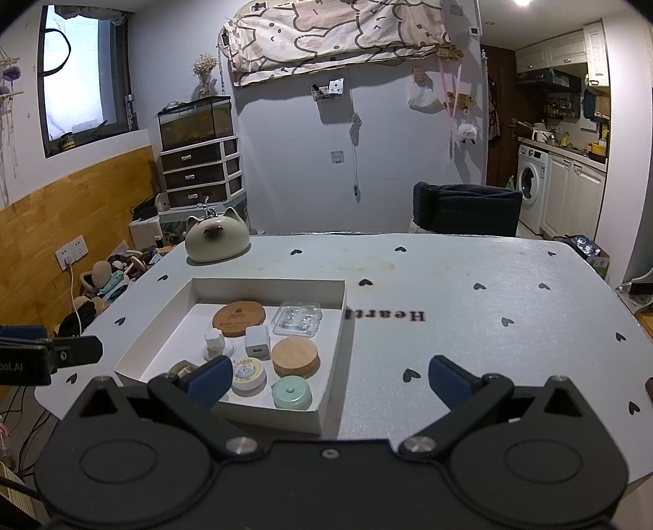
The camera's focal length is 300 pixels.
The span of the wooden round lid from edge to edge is 7.1 cm.
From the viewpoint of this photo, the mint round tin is 36.6 cm away.
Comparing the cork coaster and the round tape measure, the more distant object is the cork coaster.
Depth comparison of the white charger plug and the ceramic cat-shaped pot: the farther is the ceramic cat-shaped pot.
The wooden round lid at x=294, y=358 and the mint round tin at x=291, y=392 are 5.8 cm apart.
